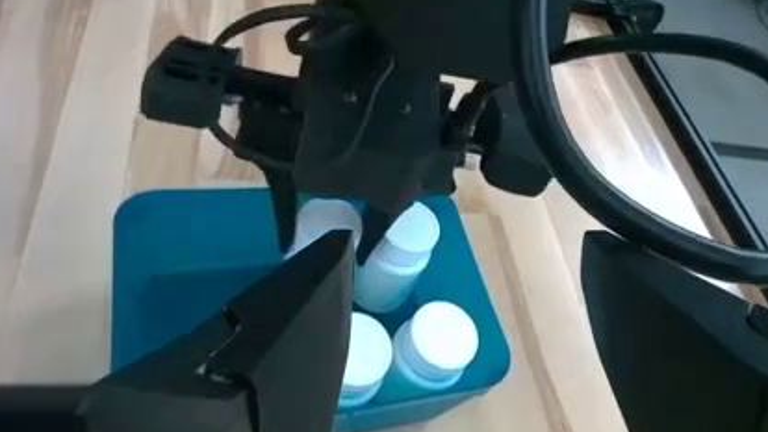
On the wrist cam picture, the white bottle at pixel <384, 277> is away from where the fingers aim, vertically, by 4.9 inches down.
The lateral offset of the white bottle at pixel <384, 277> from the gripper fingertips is 1.3 inches left.
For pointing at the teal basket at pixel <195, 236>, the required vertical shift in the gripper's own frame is down.
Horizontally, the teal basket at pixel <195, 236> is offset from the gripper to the left.
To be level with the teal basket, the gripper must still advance 7.9 inches.
